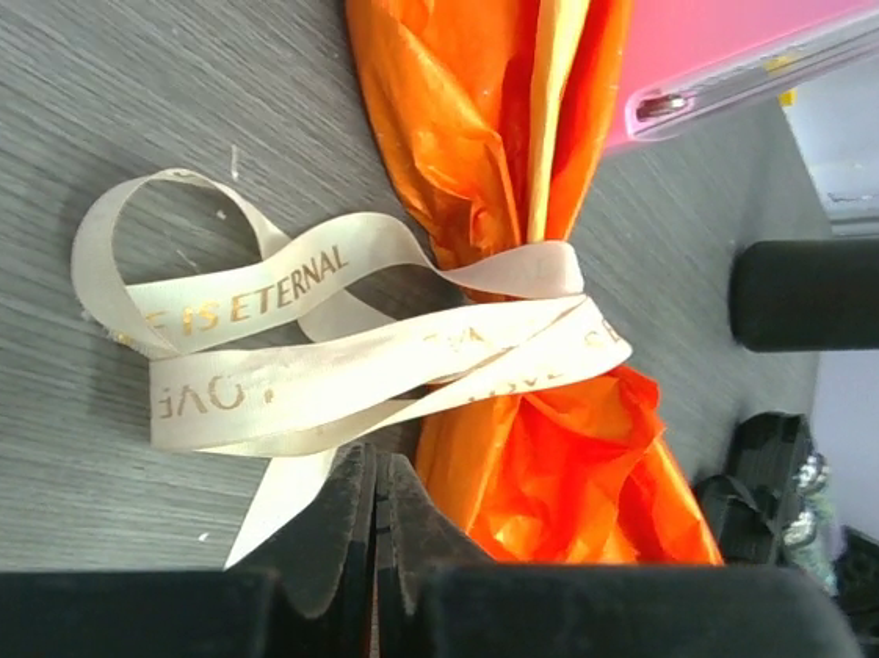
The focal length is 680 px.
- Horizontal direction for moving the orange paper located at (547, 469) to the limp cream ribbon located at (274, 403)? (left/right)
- left
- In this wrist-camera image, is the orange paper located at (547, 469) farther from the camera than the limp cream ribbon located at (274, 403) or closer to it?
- farther
